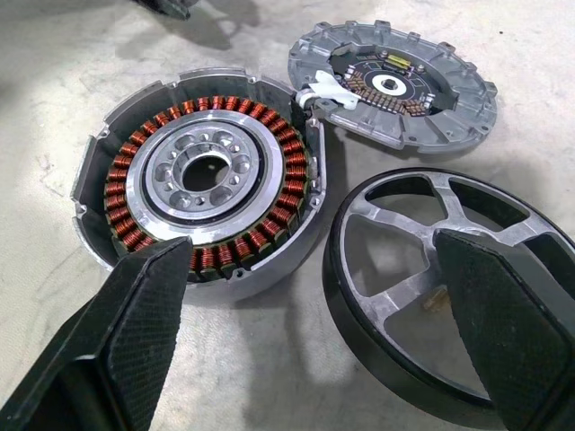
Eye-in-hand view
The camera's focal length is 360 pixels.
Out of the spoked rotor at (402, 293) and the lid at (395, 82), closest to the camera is the spoked rotor.
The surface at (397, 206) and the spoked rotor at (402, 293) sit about 4.8 cm from each other.
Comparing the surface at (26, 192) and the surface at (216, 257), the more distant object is the surface at (26, 192).
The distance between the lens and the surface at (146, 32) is 19.8 cm.
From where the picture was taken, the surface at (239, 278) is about 10.1 cm away.
